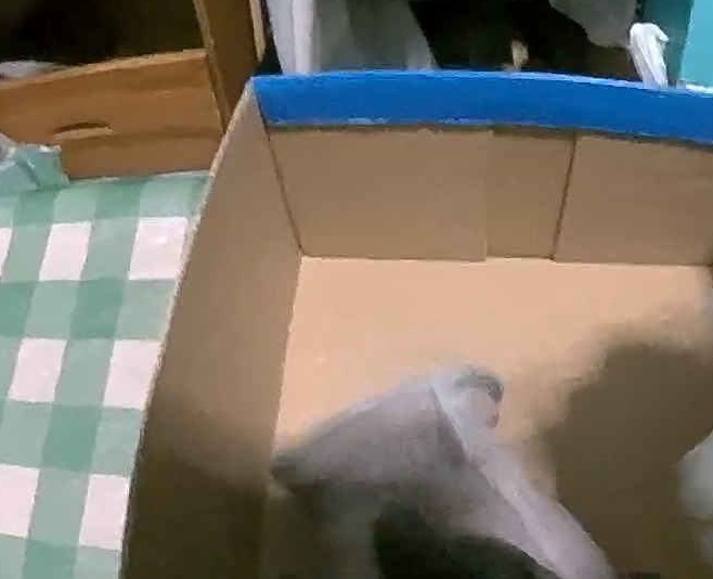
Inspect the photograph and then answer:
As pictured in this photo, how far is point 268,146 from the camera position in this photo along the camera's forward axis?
27.3cm

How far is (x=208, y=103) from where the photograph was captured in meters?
0.76

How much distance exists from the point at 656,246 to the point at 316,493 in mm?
199

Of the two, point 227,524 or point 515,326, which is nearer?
point 227,524

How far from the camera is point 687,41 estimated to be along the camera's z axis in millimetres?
455

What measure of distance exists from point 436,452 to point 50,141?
0.79 meters

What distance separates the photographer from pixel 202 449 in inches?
8.01

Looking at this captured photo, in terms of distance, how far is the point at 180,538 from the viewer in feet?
0.59

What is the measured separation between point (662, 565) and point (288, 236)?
0.22m

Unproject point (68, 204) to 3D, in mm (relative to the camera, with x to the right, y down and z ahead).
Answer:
(-172, -56, 370)

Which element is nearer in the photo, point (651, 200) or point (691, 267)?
point (651, 200)

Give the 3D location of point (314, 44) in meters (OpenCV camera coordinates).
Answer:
(-0.049, -0.253, 0.656)

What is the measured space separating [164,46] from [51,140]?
0.637 ft

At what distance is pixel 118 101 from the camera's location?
76.0cm

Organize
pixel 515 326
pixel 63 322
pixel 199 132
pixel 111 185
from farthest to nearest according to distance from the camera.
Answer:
pixel 199 132 > pixel 111 185 > pixel 63 322 > pixel 515 326

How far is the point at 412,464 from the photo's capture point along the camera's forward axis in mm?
208

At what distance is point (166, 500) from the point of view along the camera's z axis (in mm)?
174

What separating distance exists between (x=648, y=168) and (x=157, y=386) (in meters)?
0.21

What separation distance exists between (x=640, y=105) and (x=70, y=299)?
294 millimetres

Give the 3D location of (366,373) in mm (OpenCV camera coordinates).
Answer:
(5, 37, 296)

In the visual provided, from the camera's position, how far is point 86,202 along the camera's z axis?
37.0cm

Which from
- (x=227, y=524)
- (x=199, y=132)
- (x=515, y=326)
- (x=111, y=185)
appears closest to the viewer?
(x=227, y=524)

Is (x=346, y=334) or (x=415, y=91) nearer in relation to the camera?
(x=415, y=91)
